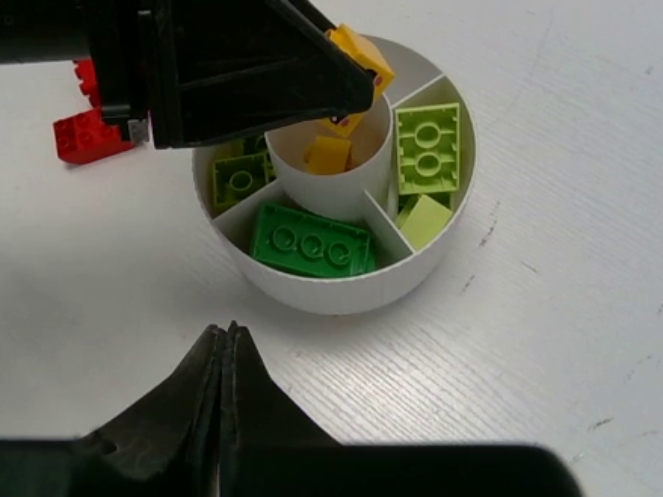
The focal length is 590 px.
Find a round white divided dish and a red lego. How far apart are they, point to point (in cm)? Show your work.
Round white divided dish: pixel (422, 85), depth ~ 32.8 cm
Red lego: pixel (86, 141), depth ~ 42.9 cm
Offset across the image ~ 21.5 cm
Depth offset = 42.9 - 32.8 = 10.1 cm
Straight-line distance = sqrt(offset across the image**2 + depth offset**2) = sqrt(21.5**2 + 10.1**2) = 23.8 cm
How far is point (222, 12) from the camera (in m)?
0.19
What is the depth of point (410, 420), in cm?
34.8
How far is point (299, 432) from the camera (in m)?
0.08
